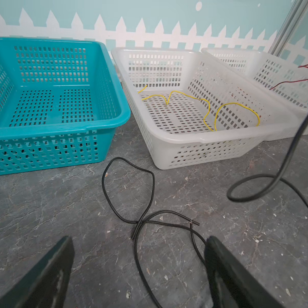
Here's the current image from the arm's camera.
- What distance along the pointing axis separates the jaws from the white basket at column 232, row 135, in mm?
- Still 149 mm.
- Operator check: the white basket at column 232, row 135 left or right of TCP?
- The answer is right.
